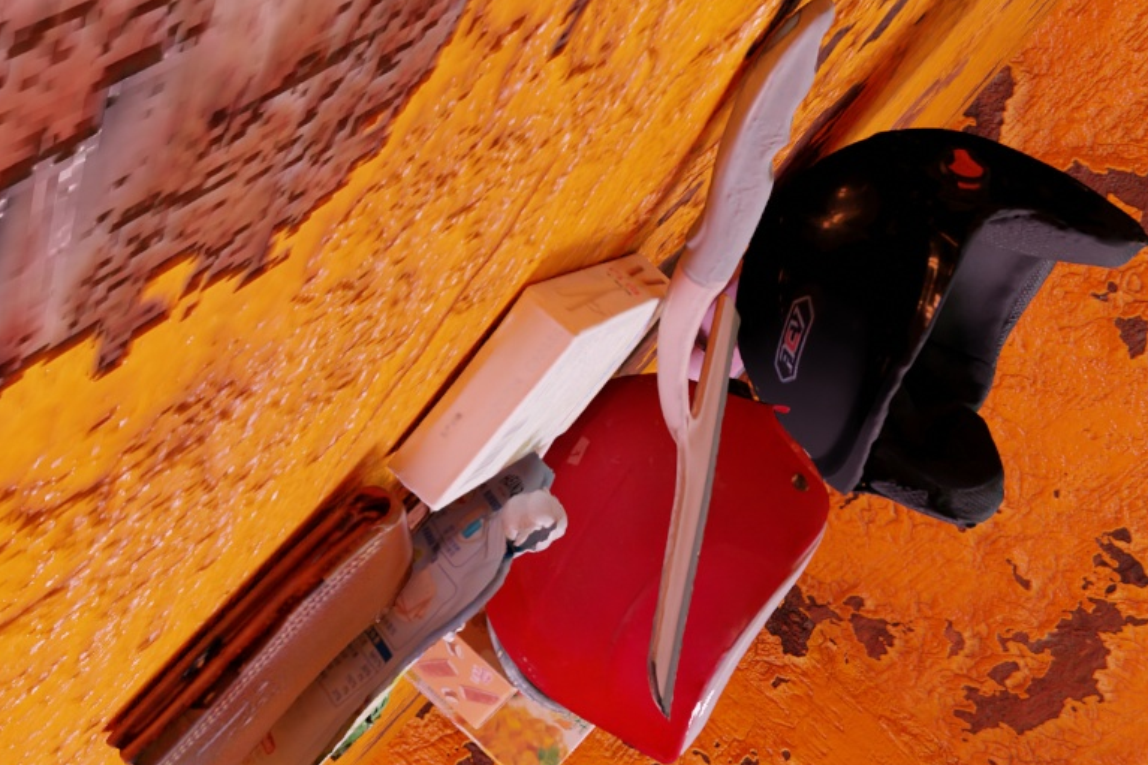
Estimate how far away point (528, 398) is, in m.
0.519
